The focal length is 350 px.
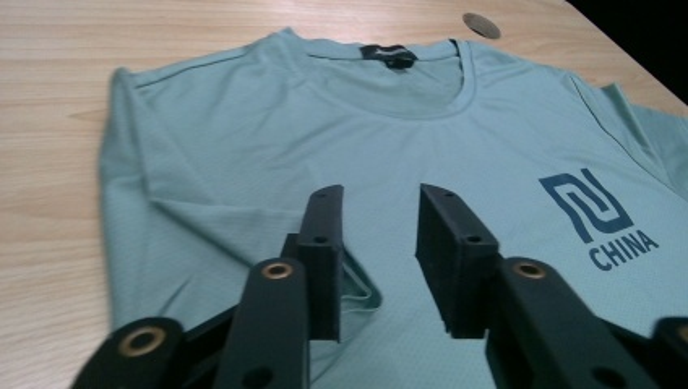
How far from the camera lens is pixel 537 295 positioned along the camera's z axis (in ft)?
0.206

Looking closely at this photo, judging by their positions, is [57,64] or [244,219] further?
[57,64]

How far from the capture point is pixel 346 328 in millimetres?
164

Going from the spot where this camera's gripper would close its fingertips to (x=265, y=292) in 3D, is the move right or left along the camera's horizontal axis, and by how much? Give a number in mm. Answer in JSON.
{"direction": "left", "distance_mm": 24}

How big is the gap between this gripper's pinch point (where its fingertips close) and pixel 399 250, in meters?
0.091

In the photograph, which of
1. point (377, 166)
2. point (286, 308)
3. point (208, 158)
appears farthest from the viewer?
point (377, 166)

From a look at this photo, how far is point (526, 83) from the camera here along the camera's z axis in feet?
1.157

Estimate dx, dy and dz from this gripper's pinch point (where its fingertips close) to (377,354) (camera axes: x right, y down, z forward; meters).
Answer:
(0.005, 0.066, 0.048)

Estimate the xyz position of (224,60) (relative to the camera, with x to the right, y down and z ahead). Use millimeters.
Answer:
(-83, -93, 243)

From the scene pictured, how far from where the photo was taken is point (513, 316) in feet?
0.206

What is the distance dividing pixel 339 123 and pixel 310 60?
6.2 cm

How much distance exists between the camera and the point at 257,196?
0.191 meters

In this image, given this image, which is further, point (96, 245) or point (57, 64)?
point (57, 64)

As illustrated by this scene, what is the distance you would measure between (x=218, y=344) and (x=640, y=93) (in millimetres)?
550

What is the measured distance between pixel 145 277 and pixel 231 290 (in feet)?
0.118

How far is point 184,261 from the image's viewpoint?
160 mm

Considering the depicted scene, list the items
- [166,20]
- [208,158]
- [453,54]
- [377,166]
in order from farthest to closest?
1. [453,54]
2. [166,20]
3. [377,166]
4. [208,158]

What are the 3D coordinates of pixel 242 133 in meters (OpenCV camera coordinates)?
(-0.062, -0.037, 0.214)

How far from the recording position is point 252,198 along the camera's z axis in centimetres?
19.0

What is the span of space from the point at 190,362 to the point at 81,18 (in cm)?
26.6

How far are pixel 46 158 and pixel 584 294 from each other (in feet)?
1.032

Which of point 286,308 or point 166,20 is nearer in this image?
point 286,308

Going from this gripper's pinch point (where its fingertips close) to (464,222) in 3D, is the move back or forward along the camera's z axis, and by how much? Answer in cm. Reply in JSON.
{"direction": "back", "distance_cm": 3.0}

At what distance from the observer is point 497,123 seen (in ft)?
0.977

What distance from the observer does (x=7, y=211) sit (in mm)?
154

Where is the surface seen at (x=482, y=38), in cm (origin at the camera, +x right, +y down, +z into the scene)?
(15.1, -17.2, 38.3)

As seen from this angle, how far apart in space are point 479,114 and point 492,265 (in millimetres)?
251
